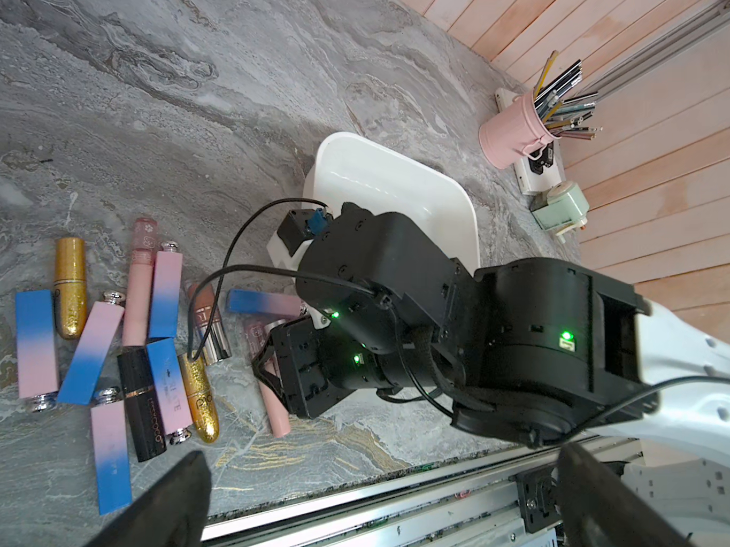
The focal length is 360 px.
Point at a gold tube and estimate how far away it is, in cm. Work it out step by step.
Location: (70, 261)
Opposite edges: (70, 237), (70, 339)
Span in the image = 339 - 237 = 102 px
Real span ≈ 7.4 cm
Distance from the camera = focal length * real span / span in the image = 360 * 7.4 / 102 = 26.1 cm
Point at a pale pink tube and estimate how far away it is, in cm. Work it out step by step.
Location: (145, 230)
Opposite edges: (133, 345), (147, 218)
Span in the image = sqrt((147 - 133)^2 + (345 - 218)^2) = 128 px
Real span ≈ 10.0 cm
Distance from the camera = focal length * real span / span in the image = 360 * 10.0 / 128 = 28.1 cm
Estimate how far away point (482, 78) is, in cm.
72.4
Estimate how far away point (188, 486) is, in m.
0.08
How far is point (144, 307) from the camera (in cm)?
29.5
